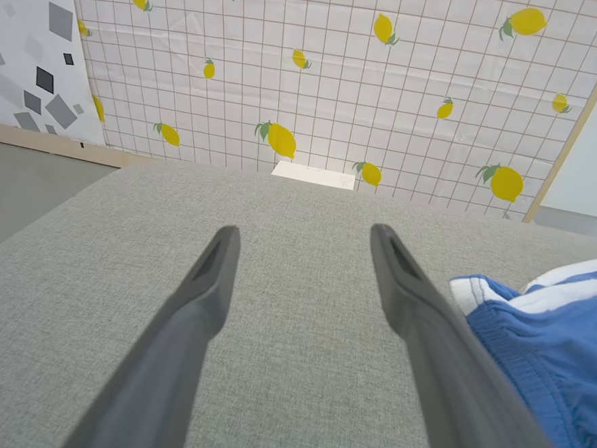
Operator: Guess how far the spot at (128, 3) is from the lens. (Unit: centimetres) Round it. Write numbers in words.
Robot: Seventy-six centimetres.
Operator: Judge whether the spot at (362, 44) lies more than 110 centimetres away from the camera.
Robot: Nope.
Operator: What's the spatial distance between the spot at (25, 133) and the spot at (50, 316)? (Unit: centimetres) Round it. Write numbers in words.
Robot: One hundred twenty centimetres.
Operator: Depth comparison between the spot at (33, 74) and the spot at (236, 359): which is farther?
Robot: The spot at (33, 74).
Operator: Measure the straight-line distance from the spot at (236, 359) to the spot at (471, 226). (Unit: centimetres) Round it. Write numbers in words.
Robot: Twenty-eight centimetres.
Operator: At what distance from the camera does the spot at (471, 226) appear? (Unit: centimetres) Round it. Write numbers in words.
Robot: Thirty-six centimetres.
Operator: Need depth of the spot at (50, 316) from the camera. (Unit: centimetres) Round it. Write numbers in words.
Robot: Twenty-two centimetres.
